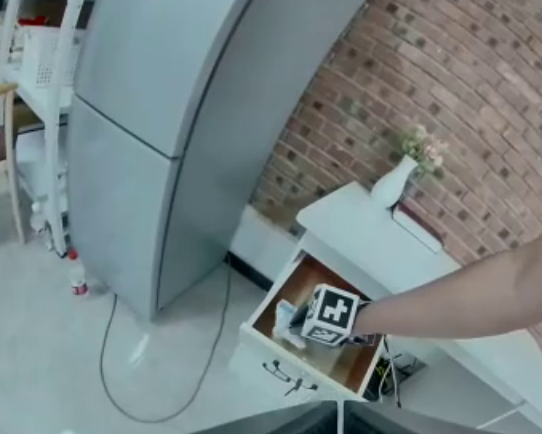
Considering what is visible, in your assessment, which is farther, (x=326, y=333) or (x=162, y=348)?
(x=162, y=348)

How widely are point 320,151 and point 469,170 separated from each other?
0.682 m

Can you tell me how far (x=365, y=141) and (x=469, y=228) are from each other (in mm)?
632

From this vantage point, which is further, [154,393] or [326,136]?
[326,136]

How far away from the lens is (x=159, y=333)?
101.8cm

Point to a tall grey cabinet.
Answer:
(213, 71)

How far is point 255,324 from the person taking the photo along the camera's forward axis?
0.518 m

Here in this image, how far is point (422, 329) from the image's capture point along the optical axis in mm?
275

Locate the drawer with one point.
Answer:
(309,298)

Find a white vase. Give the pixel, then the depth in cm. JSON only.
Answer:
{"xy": [397, 180], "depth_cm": 91.0}

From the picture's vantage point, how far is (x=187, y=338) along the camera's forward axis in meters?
1.049

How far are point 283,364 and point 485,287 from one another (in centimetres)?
43.0

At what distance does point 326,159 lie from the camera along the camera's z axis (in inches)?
45.39

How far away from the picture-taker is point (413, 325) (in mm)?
286

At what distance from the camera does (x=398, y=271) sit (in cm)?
55.3

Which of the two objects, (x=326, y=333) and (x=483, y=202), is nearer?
(x=326, y=333)

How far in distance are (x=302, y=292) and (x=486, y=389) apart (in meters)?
0.863

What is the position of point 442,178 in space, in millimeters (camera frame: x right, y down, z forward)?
(727, -210, 913)

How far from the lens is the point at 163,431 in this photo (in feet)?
2.245

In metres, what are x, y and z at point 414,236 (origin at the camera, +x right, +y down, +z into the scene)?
(0.565, 0.055, 0.856)
